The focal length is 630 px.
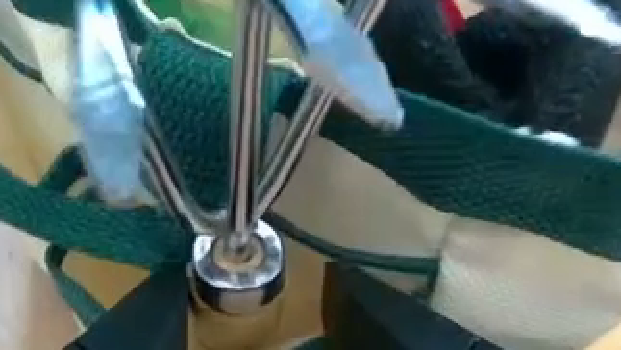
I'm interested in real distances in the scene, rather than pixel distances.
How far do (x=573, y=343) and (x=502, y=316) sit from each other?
0.013 metres

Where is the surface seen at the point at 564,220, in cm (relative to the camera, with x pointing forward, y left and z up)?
(9.7, -3.6, -0.7)

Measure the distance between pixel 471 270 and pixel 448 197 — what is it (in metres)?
0.013

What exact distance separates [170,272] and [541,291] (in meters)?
0.058

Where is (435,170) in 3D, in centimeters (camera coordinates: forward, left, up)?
(9.8, -1.8, 0.1)

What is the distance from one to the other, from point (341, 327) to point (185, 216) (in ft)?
0.098

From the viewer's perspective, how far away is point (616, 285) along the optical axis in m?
0.103

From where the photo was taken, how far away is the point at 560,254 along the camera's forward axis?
101 mm

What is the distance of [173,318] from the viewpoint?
8.2 cm

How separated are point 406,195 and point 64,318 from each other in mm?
159

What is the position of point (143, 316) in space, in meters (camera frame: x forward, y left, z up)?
(0.080, 0.022, -0.019)

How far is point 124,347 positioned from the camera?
0.233 ft

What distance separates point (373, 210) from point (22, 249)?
179 mm

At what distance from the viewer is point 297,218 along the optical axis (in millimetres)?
110

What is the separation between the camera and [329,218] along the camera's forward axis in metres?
0.108

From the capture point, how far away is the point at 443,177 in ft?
0.320

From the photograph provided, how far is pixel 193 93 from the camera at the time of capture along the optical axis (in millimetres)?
96

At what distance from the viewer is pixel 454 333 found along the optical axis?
0.270 feet
